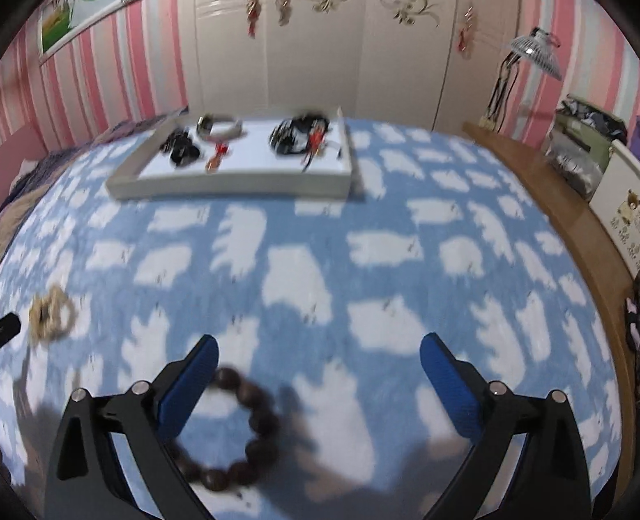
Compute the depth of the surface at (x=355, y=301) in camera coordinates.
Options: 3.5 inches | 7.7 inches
7.7 inches
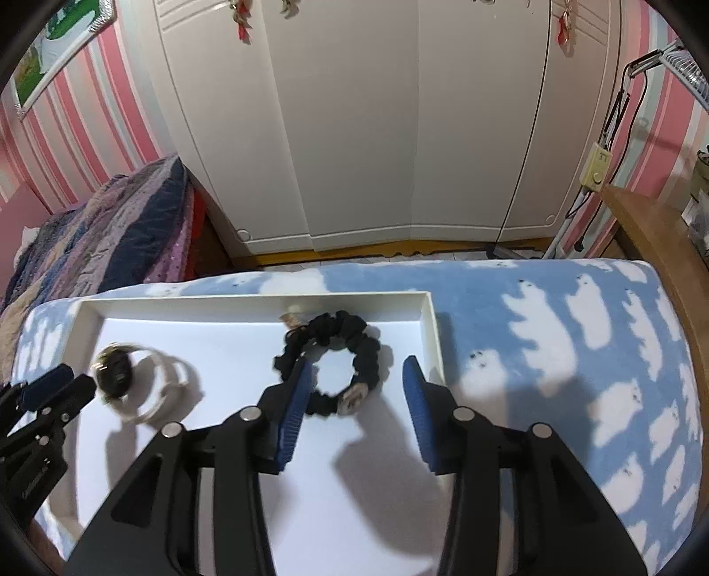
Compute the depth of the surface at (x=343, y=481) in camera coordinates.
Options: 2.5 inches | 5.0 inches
5.0 inches
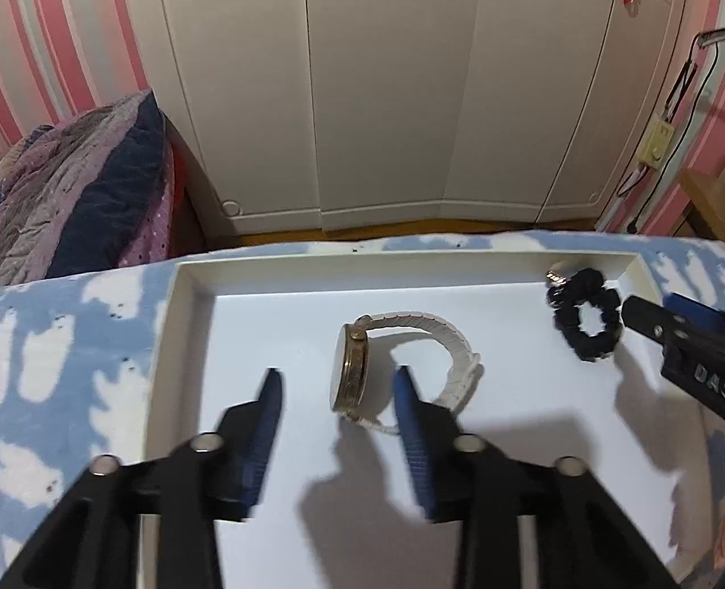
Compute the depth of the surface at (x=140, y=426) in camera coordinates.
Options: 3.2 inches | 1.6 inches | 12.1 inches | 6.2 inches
6.2 inches
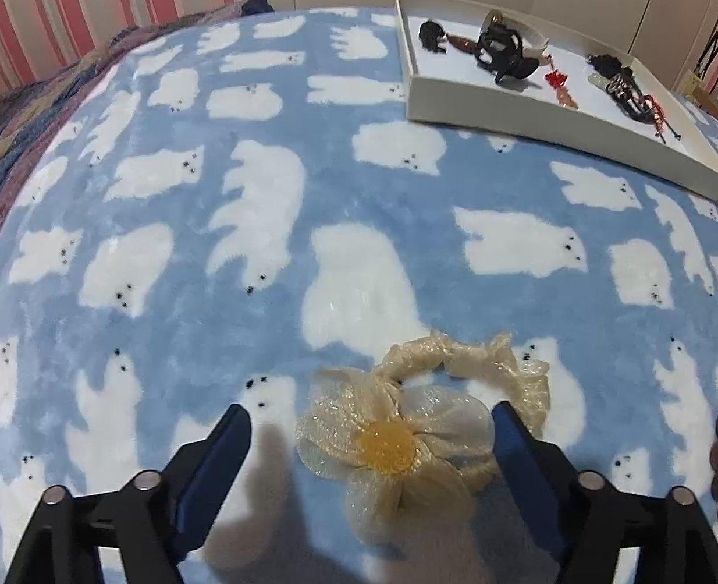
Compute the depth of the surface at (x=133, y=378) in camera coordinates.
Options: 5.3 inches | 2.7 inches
5.3 inches
